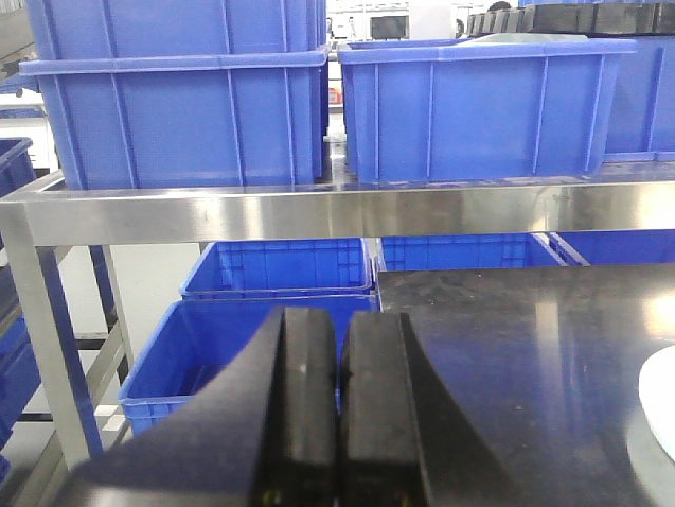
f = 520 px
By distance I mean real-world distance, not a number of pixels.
Compute the norm of the vector from the point at (540, 219) to the point at (640, 298).
Answer: 5.2 in
how far is it the point at (441, 415) to the point at (210, 135)
Answer: 24.3 in
Which is closest to the camera between the point at (540, 219) and the point at (441, 415)?
Answer: The point at (441, 415)
From where this photo was taken, how far away is the point at (210, 135)?
Answer: 25.5 in
